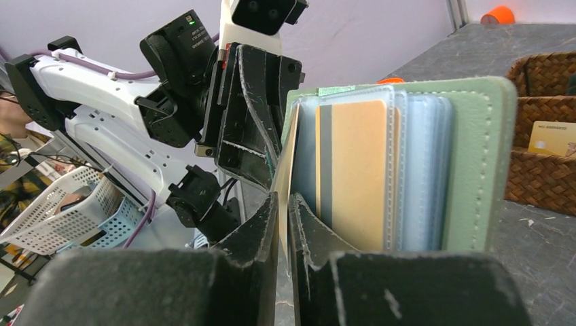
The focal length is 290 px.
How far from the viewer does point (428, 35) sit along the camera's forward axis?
2.637ft

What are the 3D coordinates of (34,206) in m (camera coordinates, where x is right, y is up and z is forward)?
(-0.718, -0.122, 0.830)

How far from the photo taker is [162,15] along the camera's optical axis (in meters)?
0.65

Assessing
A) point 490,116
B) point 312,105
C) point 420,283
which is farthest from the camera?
point 312,105

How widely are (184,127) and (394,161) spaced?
0.28 m

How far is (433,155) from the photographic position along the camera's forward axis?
0.10m

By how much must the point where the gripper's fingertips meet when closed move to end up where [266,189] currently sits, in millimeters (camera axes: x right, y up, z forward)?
(-12, -1, 54)

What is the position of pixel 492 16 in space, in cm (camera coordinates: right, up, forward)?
(48.0, 34.4, 67.9)

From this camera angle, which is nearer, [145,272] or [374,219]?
[145,272]

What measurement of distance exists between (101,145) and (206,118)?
32.3 cm

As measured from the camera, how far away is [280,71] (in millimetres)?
233

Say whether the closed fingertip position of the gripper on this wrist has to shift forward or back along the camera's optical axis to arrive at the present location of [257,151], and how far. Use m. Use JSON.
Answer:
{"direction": "forward", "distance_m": 0.070}

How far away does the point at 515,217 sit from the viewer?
0.32 m

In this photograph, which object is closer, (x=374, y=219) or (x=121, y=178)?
(x=374, y=219)

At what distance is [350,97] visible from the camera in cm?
11.9

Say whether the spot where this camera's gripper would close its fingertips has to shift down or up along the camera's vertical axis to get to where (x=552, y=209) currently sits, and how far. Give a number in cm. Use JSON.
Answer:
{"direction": "down", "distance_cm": 3.1}

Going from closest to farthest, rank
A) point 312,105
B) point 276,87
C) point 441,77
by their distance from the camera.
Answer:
point 312,105, point 276,87, point 441,77

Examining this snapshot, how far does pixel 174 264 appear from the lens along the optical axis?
3.3 cm

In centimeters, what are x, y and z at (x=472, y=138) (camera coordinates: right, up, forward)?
(6.0, 0.8, 9.5)

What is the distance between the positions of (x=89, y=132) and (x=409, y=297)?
1.754 feet

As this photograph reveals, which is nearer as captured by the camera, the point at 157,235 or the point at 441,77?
the point at 441,77

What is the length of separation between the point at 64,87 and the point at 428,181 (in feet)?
1.53

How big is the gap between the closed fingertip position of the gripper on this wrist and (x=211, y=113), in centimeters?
12.5

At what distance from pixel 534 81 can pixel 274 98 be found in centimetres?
40.2

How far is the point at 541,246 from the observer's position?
11.40 inches

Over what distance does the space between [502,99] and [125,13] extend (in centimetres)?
74.8

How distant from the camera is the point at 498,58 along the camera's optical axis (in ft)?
1.84
